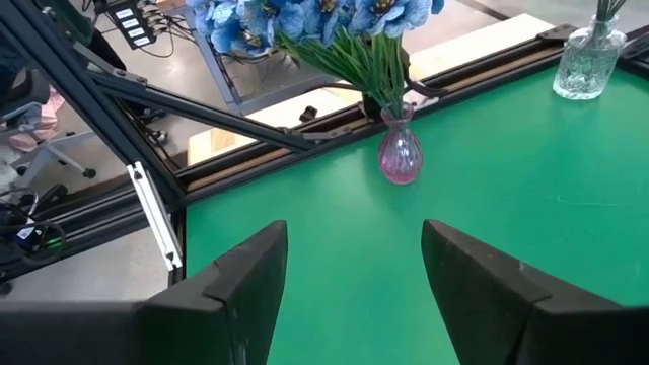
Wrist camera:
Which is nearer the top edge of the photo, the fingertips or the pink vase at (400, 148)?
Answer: The pink vase at (400, 148) is nearer the top of the photo than the fingertips.
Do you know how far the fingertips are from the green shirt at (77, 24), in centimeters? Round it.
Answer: Close to 41 cm.
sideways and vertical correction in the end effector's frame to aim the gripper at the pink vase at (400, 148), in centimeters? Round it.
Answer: The alignment correction needed for the pink vase at (400, 148) in the gripper's own frame is 8 cm right and 5 cm down.
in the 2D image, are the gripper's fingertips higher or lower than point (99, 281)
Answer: The gripper's fingertips are higher in the 2D image.
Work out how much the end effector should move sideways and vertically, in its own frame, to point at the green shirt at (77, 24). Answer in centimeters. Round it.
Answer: It's 27 cm left and 9 cm up in the gripper's frame.
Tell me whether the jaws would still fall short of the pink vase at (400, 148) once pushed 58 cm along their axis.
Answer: no
